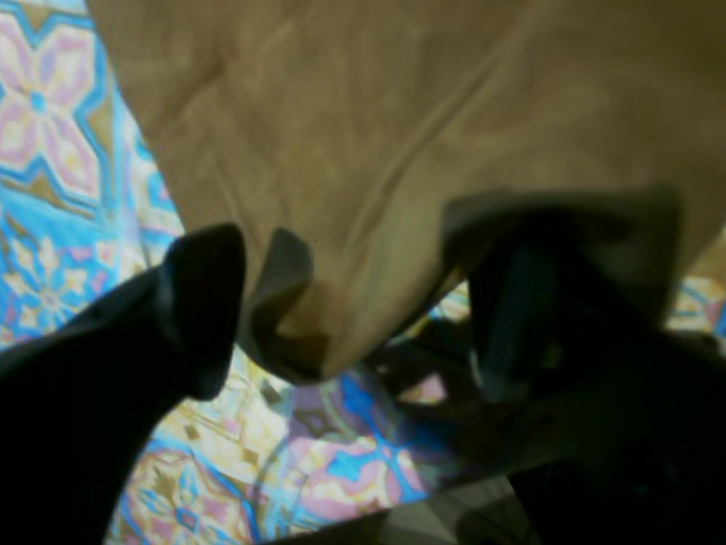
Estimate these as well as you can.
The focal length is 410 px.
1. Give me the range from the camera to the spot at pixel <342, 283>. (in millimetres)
Around 137 mm.
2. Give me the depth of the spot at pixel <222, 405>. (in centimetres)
Around 18.3 cm.
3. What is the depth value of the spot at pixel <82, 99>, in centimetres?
Around 17.1 cm.
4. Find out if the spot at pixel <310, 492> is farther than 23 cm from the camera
No.
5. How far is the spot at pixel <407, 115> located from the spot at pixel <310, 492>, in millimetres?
Around 157 mm.
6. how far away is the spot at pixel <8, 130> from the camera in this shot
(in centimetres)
Around 18.9 cm.
